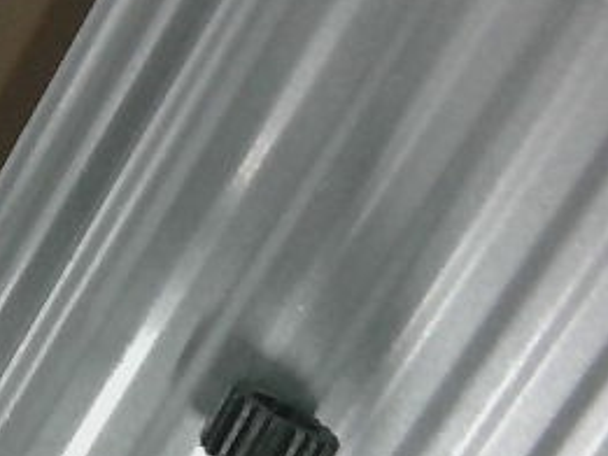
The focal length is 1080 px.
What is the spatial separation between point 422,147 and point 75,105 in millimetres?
59

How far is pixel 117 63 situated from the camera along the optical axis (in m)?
0.181

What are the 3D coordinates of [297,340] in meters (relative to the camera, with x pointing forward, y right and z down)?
(0.190, -0.001, 0.020)

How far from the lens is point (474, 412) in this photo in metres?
0.194

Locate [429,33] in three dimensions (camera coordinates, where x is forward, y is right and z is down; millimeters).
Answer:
(188, 21, -32)

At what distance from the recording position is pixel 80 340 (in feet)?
0.613

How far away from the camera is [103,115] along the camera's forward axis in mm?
183

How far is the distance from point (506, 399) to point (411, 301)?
0.080ft

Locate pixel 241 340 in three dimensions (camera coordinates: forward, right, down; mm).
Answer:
(189, -11, 20)

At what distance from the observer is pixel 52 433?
18.8 centimetres

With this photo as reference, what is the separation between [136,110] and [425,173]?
50 mm

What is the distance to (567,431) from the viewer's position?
0.196m

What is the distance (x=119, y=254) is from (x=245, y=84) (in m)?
0.036

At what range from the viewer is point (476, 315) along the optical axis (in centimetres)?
19.3

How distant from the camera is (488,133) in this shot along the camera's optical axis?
0.190 m

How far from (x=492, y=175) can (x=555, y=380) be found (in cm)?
3.8

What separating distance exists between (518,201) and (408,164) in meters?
0.020

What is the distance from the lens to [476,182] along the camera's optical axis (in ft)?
0.626
